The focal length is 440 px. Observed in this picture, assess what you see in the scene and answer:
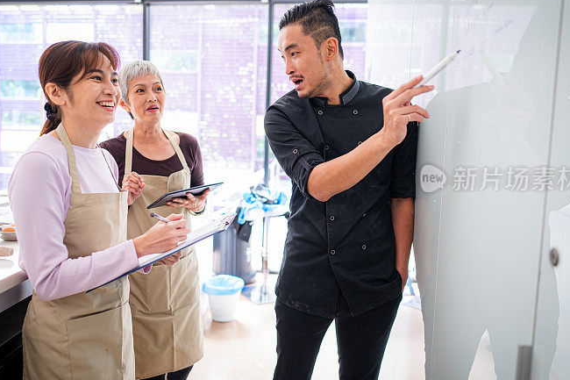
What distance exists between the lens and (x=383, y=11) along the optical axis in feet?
7.13

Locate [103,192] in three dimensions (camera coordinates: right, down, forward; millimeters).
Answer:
(-531, 8, 1256)

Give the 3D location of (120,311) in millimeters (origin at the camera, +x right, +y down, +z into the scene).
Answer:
(-495, 364, 1300)

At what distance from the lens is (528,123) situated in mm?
714

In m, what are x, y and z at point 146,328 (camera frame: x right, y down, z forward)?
(-0.58, 0.58, 1.82)

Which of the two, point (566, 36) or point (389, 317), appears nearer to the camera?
point (566, 36)

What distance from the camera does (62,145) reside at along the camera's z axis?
46.5 inches

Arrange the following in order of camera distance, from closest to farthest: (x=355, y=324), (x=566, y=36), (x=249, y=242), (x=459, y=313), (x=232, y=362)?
(x=566, y=36)
(x=459, y=313)
(x=355, y=324)
(x=232, y=362)
(x=249, y=242)

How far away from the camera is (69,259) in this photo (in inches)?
42.8

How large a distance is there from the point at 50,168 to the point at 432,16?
1.15m

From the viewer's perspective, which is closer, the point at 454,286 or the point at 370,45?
the point at 454,286

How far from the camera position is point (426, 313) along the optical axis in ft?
4.42

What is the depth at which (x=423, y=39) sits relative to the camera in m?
1.42

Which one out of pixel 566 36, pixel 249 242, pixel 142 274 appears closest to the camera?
pixel 566 36

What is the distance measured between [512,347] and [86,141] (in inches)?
46.3

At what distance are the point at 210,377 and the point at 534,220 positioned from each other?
2272mm

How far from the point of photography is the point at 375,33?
246cm

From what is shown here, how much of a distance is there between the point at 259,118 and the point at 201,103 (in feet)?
2.02

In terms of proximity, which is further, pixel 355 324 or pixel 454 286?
pixel 355 324

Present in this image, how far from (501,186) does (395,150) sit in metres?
0.58

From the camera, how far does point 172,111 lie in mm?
4448

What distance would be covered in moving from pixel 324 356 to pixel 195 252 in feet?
4.40

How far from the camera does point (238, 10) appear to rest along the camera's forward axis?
13.9 ft
